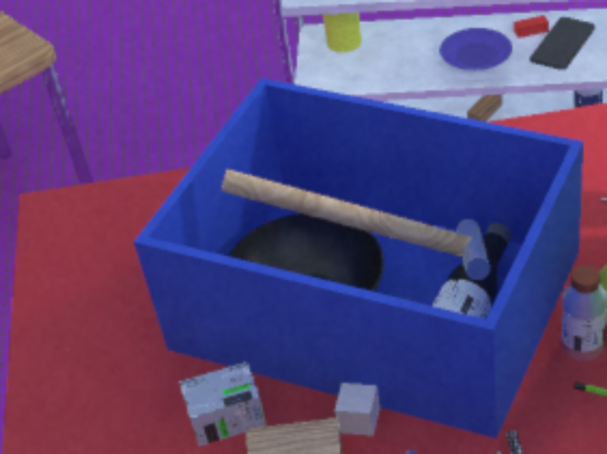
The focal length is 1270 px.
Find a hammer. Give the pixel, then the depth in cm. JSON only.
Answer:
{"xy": [366, 220], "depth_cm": 141.2}

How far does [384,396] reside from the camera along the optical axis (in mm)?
1353

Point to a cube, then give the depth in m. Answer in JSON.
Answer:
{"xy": [358, 409], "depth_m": 1.322}

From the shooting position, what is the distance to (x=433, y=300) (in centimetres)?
147.4

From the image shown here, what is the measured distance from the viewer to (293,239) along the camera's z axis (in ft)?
5.042

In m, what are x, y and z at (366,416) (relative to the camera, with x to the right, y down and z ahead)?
(0.066, 0.198, 1.321)

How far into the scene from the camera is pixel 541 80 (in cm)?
240.7

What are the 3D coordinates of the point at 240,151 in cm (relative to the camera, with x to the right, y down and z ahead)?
(-7.3, -8.7, 151.5)

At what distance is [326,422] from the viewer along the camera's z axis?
1310mm

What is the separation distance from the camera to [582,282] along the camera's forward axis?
4.317 ft

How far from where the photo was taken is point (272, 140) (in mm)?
1587

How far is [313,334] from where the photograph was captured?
4.374 feet
